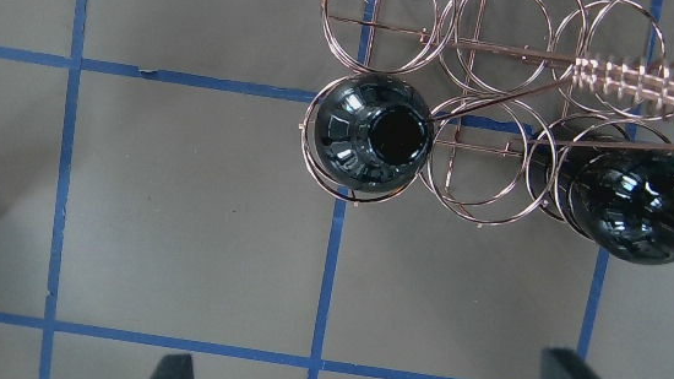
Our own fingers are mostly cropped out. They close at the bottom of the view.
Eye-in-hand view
To aim the arm at the basket at (484, 31), jog it thirteen centimetres right and thirteen centimetres up.
In the gripper's forward direction, the gap from the tips to the basket at (484, 31) measures thirty-four centimetres.
